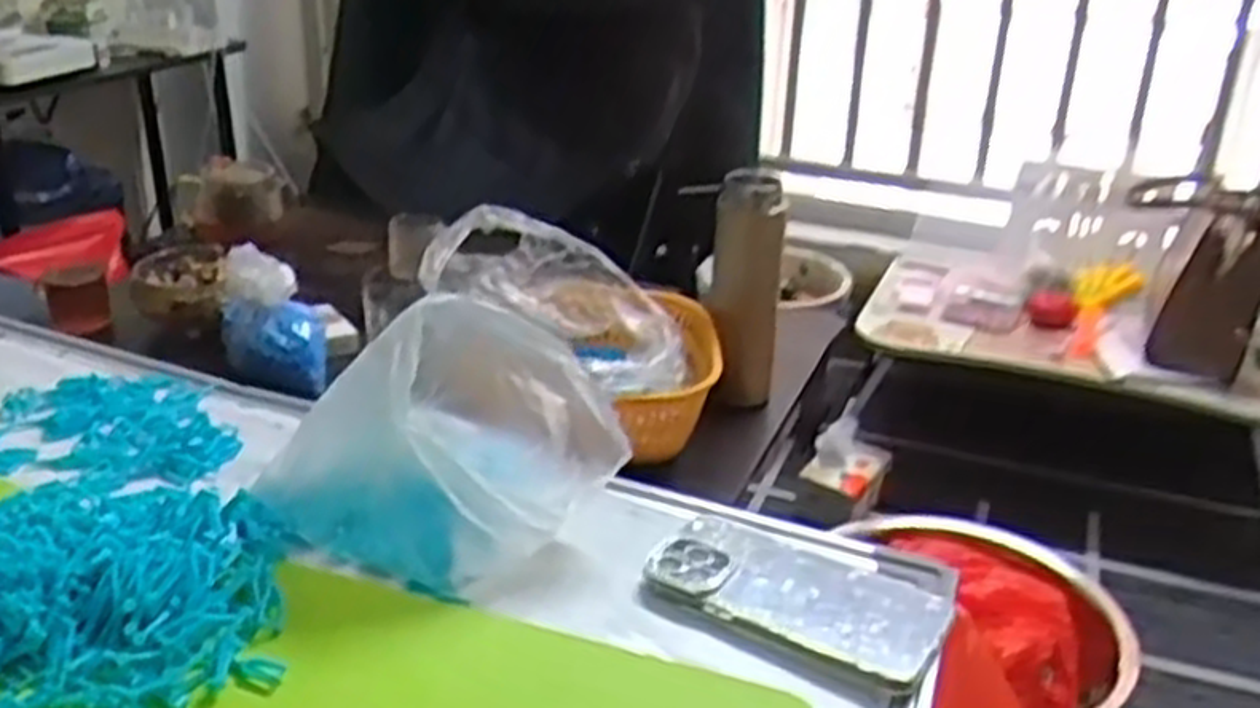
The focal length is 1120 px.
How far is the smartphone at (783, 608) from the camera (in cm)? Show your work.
Edges: (644, 566), (946, 635)
True span parallel to the image plane ~ 17.8 cm
Span in the image = sqrt((946 - 644)**2 + (635 - 566)**2) = 310 px
Distance from the camera = focal length * true span / span in the image = 1120 * 17.8 / 310 = 64.3 cm
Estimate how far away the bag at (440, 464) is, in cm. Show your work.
Edges: (550, 332), (331, 558)
True span parallel to the image plane ~ 18.6 cm
Span in the image = sqrt((550 - 331)**2 + (558 - 332)**2) = 315 px
Distance from the camera = focal length * true span / span in the image = 1120 * 18.6 / 315 = 66.1 cm
